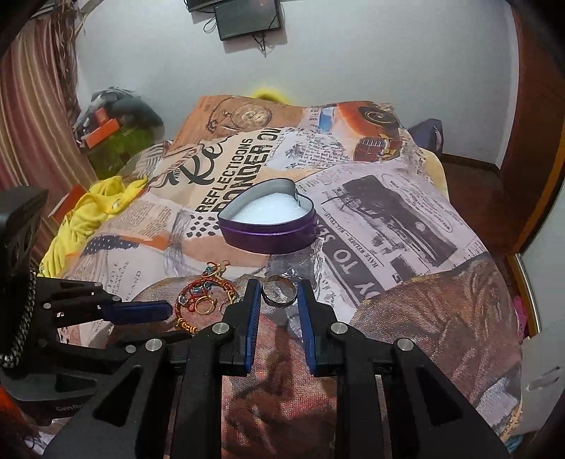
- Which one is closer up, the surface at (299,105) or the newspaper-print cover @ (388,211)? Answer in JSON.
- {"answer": "newspaper-print cover @ (388,211)"}
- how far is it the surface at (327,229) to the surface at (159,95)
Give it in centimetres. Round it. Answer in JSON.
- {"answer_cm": 181}
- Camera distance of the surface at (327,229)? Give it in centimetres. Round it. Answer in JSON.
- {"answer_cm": 23}
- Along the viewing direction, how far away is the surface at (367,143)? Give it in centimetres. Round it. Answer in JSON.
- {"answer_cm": 41}
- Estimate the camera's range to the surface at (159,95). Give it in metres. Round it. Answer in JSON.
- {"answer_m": 1.30}
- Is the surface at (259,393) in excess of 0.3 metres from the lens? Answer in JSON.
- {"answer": false}
